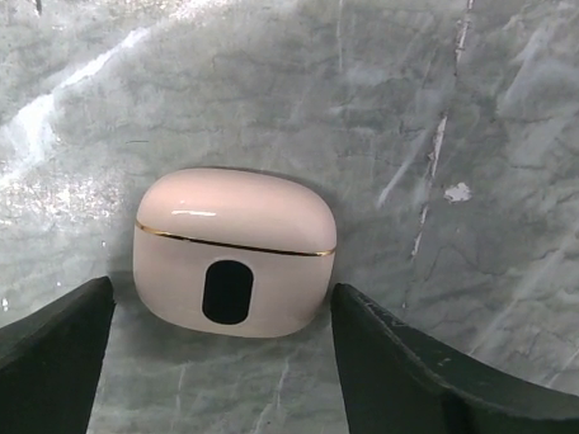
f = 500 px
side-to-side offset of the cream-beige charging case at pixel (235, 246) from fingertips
0.5 cm to the right
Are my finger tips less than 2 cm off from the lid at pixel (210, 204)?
No
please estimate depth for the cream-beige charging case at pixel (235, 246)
12.3 cm
